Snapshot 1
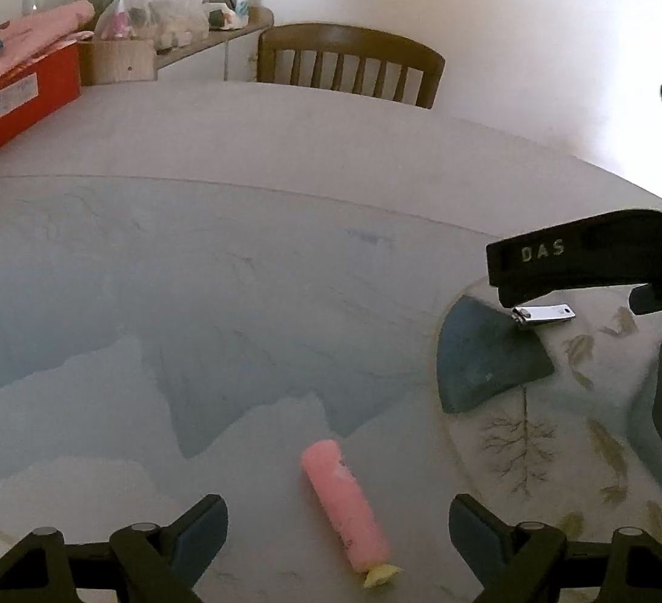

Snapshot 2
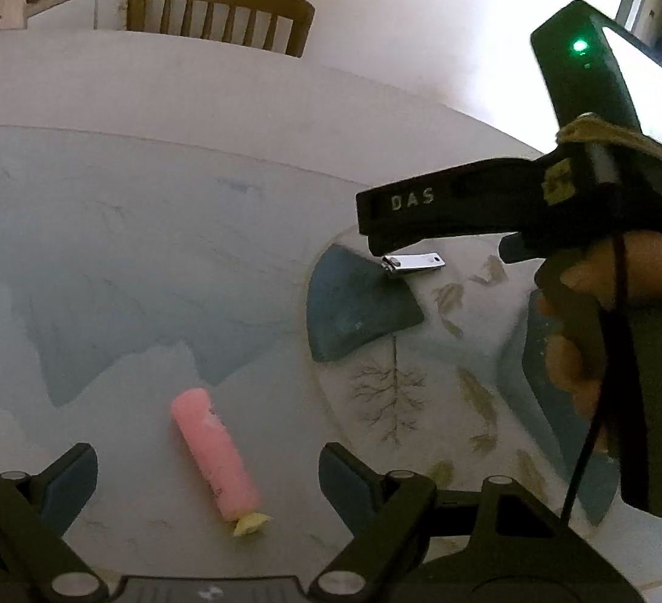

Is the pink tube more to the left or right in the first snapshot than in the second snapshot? right
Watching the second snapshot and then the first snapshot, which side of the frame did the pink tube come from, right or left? left
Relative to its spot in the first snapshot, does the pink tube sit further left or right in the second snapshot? left
